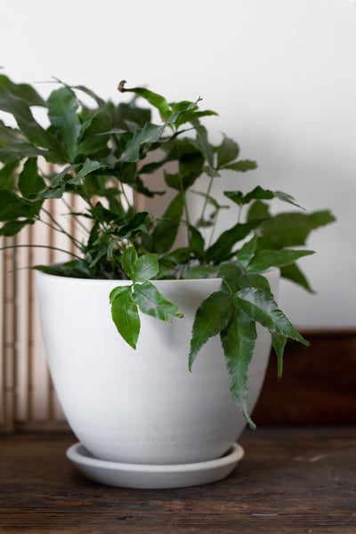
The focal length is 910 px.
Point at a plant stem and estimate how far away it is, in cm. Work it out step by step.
Location: (206, 198)
Endpoints: (201, 220), (212, 176)
Size in the image = √((212 - 201)² + (220 - 176)²) = 45 px
Real size ≈ 4.1 cm
Distance from the camera = focal length · real size / size in the image = 910 · 4.1 / 45 = 82.9 cm
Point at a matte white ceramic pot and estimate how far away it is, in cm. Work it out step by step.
Location: (141, 377)
Endpoints: (40, 315), (239, 432)
Size in the image = √((239 - 40)² + (432 - 315)²) = 231 px
Real size ≈ 18.9 cm
Distance from the camera = focal length · real size / size in the image = 910 · 18.9 / 231 = 74.5 cm
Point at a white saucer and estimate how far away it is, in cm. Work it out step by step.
Location: (154, 472)
Endpoints: (77, 468), (230, 470)
Size in the image = √((230 - 77)² + (470 - 468)²) = 153 px
Real size ≈ 12.9 cm
Distance from the camera = focal length · real size / size in the image = 910 · 12.9 / 153 = 76.7 cm
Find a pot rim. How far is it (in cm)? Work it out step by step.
Location: (153, 280)
Endpoints: (37, 275), (279, 271)
Size in the image = √((279 - 37)² + (275 - 271)²) = 242 px
Real size ≈ 20.9 cm
Distance from the camera = focal length · real size / size in the image = 910 · 20.9 / 242 = 78.6 cm
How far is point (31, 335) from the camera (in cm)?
94.0
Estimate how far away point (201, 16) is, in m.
0.95
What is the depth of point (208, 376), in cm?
74.3
